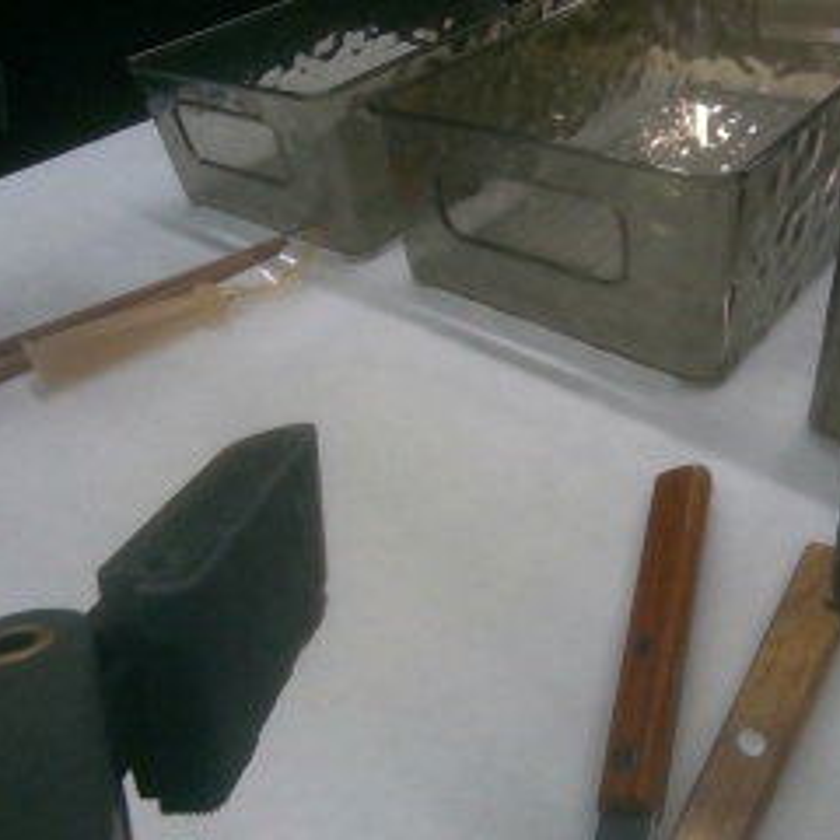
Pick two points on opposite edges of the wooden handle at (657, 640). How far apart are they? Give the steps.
True size ≈ 1.4 cm
Edge pixels: (627, 636), (685, 645)
Size in the image = √((685 - 627)² + (645 - 636)²) = 59 px
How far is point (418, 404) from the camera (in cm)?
27.2
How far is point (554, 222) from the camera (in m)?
0.257
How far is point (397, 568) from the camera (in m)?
0.219
